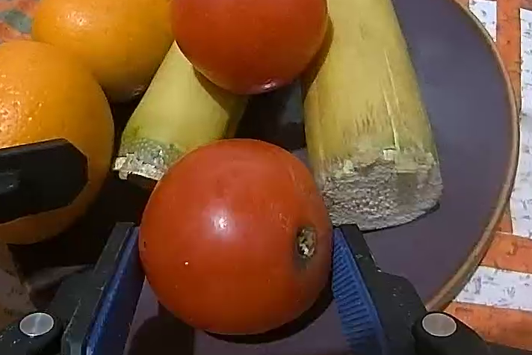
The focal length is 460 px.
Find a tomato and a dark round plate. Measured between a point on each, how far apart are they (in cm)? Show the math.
Tomato: pixel (235, 238), depth: about 9.5 cm
Dark round plate: pixel (438, 248), depth: about 11.6 cm
Difference in the image plane: about 5.7 cm
Depth difference = 11.6 - 9.5 = 2.1 cm
Total distance = sqrt(difference in the image plane^2 + depth difference^2) = sqrt(5.7^2 + 2.1^2) = 6.1 cm
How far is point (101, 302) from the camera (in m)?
0.08
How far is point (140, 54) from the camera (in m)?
0.17
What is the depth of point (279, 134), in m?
0.16
